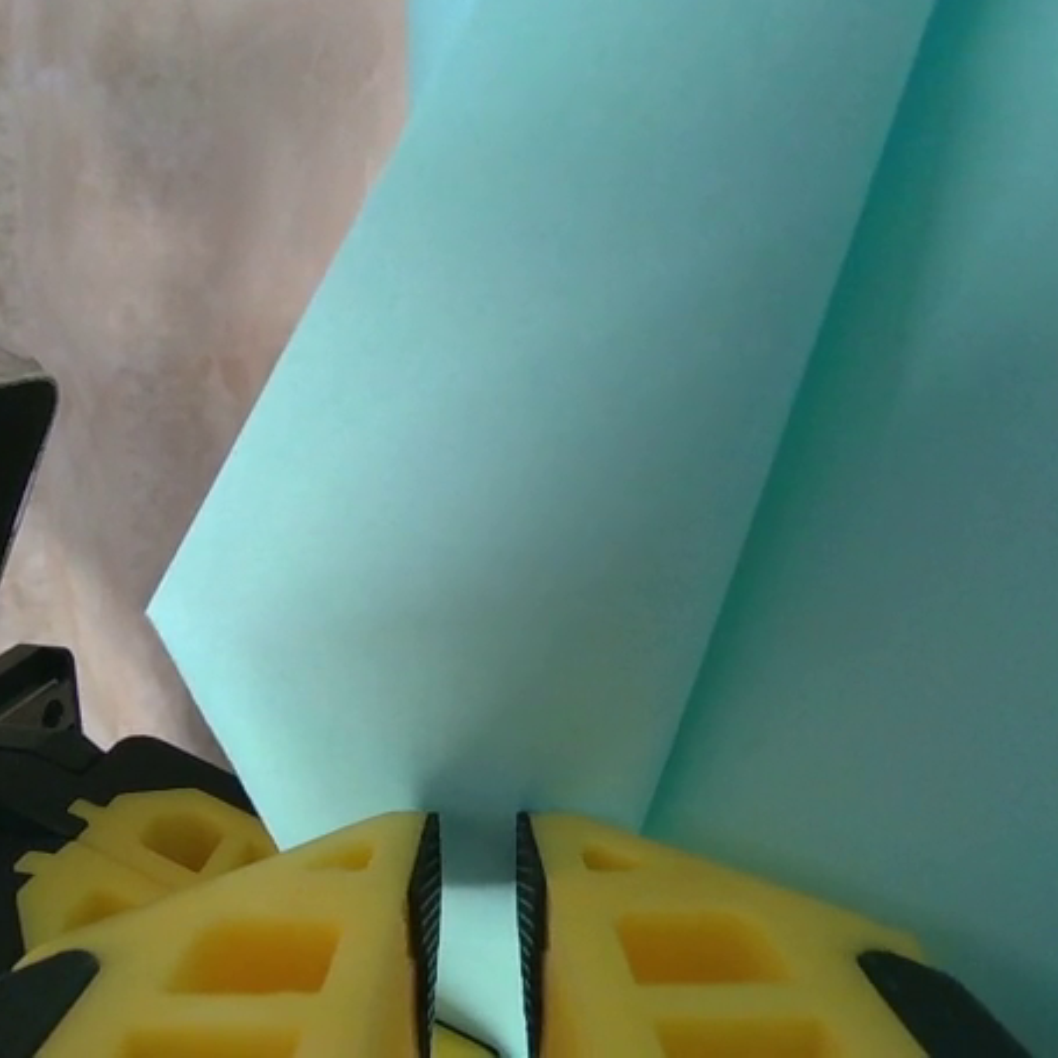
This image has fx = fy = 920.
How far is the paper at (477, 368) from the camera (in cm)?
9.7
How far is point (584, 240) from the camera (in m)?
0.082
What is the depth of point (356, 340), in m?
0.098
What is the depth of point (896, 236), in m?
0.071
